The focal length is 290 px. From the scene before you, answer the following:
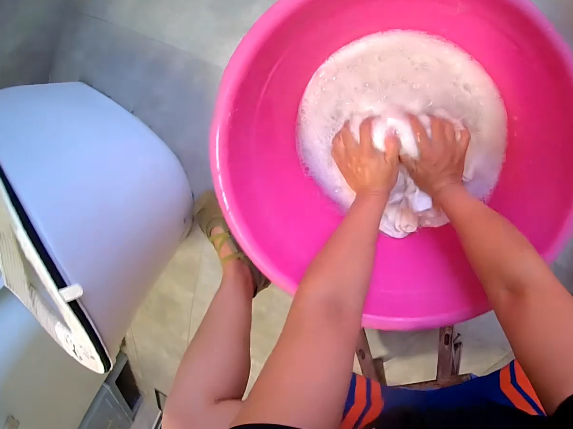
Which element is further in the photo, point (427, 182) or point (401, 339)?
point (401, 339)

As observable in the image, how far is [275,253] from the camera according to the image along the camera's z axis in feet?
1.32

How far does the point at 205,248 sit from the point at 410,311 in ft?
1.64

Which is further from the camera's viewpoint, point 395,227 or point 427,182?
point 395,227

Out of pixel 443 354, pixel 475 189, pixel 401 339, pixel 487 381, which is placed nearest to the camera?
pixel 487 381

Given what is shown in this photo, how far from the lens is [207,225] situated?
61.0 centimetres

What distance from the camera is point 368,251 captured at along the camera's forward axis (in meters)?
0.37

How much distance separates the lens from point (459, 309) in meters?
0.35

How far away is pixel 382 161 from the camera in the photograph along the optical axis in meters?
0.41

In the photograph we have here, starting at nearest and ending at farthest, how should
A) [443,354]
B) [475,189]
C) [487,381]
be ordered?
[487,381]
[475,189]
[443,354]

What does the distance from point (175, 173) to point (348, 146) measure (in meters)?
0.37

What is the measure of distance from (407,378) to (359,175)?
0.66 m

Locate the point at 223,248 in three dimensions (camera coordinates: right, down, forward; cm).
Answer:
(-13.1, 6.9, 58.3)

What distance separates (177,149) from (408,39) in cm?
49.2

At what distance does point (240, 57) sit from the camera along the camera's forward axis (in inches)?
10.90

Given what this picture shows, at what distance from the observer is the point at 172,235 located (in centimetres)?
56.5

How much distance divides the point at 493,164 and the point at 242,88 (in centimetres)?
40.9

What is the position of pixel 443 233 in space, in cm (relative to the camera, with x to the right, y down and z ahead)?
(28.3, 3.6, 47.0)

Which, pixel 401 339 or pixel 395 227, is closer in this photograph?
pixel 395 227

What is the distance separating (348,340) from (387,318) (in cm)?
14.5

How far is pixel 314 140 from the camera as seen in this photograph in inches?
18.82

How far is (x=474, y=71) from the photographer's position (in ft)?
1.11

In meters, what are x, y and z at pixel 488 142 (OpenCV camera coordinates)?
(0.327, -0.123, 0.382)
